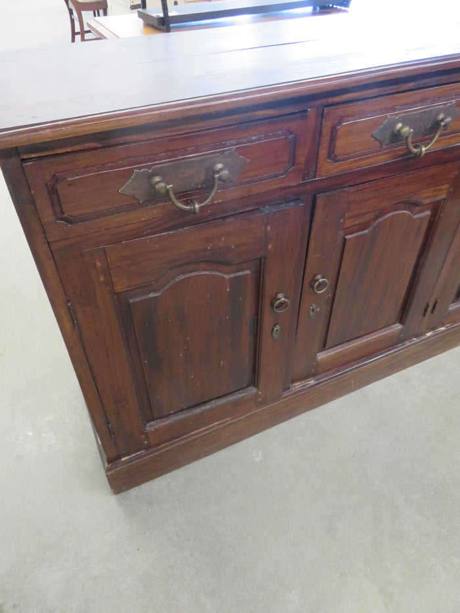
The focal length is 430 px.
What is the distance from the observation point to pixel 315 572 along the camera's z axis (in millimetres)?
929

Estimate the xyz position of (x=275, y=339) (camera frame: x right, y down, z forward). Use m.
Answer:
(0.10, 0.07, 0.98)

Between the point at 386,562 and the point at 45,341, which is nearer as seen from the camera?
the point at 386,562

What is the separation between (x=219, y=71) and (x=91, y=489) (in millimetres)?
963

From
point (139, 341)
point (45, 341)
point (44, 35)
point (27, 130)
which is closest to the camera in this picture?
point (27, 130)

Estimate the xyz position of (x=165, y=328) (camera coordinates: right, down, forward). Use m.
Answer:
(-0.12, 0.04, 0.83)

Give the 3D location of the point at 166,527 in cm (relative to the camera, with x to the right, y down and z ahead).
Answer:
(-15, 51, 100)

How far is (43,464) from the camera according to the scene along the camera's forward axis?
112 centimetres

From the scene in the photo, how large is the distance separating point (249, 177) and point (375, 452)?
82 cm

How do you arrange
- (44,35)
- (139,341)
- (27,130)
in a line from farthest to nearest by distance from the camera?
1. (44,35)
2. (139,341)
3. (27,130)

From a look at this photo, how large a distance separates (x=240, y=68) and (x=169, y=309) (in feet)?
1.39

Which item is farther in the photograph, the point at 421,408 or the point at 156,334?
the point at 421,408

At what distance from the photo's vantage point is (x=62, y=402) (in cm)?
127

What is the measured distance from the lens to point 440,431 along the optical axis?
119 cm

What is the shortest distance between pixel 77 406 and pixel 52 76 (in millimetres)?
876

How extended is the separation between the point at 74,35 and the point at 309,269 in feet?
12.1

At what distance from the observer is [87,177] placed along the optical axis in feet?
1.90

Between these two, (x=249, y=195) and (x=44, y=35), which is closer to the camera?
(x=249, y=195)

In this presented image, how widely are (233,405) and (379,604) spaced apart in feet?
1.65

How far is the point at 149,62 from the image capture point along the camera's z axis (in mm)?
766

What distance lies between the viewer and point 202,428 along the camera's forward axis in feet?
3.49

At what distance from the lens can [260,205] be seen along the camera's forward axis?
76 centimetres

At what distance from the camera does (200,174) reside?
2.14ft
